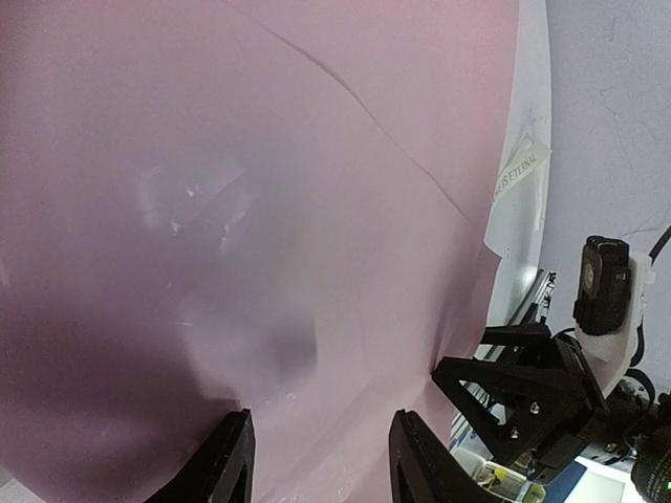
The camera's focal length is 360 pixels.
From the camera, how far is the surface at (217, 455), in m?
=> 0.068 metres.
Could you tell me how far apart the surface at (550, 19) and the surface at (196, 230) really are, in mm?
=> 649 millimetres.
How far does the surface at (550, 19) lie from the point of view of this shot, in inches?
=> 16.9 inches.
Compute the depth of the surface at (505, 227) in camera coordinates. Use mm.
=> 352 millimetres.
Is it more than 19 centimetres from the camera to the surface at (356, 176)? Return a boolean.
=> False
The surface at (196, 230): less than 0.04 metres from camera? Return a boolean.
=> False
